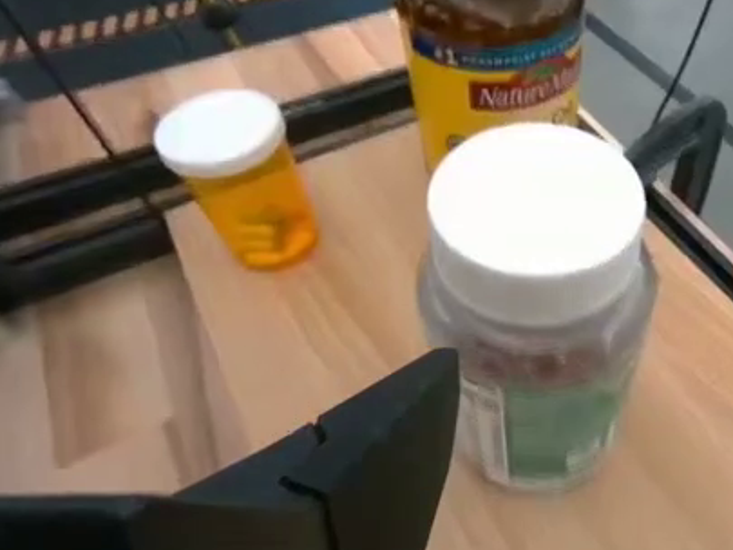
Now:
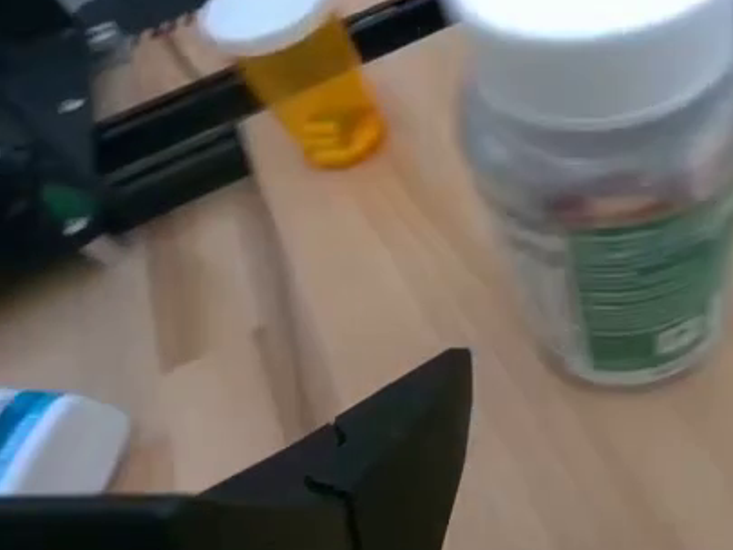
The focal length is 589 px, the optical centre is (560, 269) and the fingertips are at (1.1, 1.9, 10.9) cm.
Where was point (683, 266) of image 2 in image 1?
[591, 410]
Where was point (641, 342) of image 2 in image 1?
[553, 461]
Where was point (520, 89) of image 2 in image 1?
[473, 291]
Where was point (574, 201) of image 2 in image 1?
[510, 370]
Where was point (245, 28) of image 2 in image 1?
[194, 152]
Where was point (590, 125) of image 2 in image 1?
[529, 322]
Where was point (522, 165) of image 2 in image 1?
[469, 334]
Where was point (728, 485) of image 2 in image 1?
out of view
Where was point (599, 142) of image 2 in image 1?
[535, 333]
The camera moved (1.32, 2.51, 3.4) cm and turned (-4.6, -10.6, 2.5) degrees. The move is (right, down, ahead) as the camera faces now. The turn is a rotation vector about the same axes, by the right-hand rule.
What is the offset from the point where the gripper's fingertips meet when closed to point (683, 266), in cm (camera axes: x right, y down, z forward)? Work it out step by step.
In image 1: (591, 410)
Lens distortion: small
With the camera's turn undone = (591, 410) rotated by (4.6, 10.6, -2.5) degrees = (707, 360)
Shift in y = 360 - 266 = 94 px
Pixels from centre = 360 - 269 = 91 px
Depth = (focal length * move down - pixels from centre * move ahead) / shift = (589 * 2.51 - 91 * 3.4) / 94 = (1478.39 - 309.4) / 94 = 1168.99 / 94 = 12.4 cm
Right of the camera = (x - centre x) * depth / focal length = (683 - 560) * 12.4 / 589 = 2.6 cm
Down from the camera = (y - centre y) * depth / focal length = (266 - 269) * 12.4 / 589 = -0.1 cm
Offset = (right, down, depth) - fingertips = (2.6, -0.1, 12.4) - (1.1, 1.9, 10.9) = (1.5, -2.0, 1.5) cm
Would the fingertips close on that exact spot? no
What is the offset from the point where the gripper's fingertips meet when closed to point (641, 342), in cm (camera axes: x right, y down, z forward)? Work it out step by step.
In image 1: (553, 461)
Lens distortion: small
With the camera's turn undone = (553, 461) rotated by (4.6, 10.6, -2.5) degrees = (669, 410)
Shift in y = 410 - 342 = 68 px
Pixels from centre = 410 - 269 = 141 px
Depth = (focal length * move down - pixels from centre * move ahead) / shift = (589 * 2.51 - 141 * 3.4) / 68 = (1478.39 - 479.4) / 68 = 998.99 / 68 = 14.7 cm
Right of the camera = (x - centre x) * depth / focal length = (641 - 560) * 14.7 / 589 = 2.0 cm
Down from the camera = (y - centre y) * depth / focal length = (342 - 269) * 14.7 / 589 = 1.8 cm
Offset = (right, down, depth) - fingertips = (2.0, 1.8, 14.7) - (1.1, 1.9, 10.9) = (0.9, -0.1, 3.8) cm
Would the fingertips close on that exact spot? no
